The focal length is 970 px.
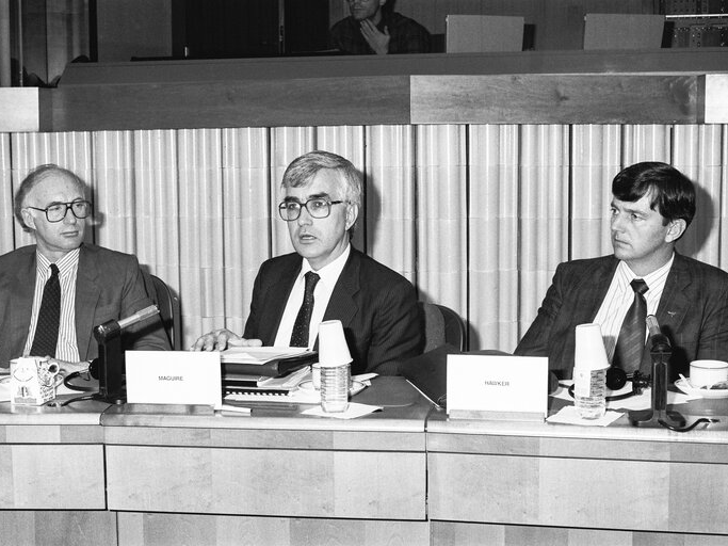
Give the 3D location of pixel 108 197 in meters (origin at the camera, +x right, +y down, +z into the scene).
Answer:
(-1.08, -0.32, 4.06)

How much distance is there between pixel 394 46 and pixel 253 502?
380 centimetres

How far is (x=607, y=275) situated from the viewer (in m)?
2.97

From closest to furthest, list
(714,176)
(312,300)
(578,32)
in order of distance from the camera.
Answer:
(312,300)
(714,176)
(578,32)

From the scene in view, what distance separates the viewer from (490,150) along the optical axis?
3.81 metres

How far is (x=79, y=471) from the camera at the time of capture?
2.13m

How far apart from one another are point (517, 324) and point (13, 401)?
2192mm

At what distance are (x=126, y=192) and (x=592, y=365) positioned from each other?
8.34ft

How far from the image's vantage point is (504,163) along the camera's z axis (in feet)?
12.5

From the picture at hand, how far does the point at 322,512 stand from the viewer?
206 centimetres

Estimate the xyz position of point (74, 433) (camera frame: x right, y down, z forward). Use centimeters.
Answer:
(-64, 36, 213)

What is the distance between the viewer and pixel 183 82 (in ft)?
13.1

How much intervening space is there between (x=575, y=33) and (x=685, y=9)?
3.62ft

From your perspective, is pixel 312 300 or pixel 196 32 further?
pixel 196 32

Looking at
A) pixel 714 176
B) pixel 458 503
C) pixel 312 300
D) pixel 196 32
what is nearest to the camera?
pixel 458 503

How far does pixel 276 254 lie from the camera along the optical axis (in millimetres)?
4011

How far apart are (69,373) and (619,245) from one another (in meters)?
1.62

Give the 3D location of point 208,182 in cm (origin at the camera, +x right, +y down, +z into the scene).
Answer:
(-64, -37, 400)

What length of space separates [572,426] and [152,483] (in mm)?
914

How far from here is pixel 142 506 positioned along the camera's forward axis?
212 centimetres

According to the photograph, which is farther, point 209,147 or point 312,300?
point 209,147

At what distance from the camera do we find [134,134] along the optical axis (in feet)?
13.2

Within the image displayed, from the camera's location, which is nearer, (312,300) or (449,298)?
(312,300)
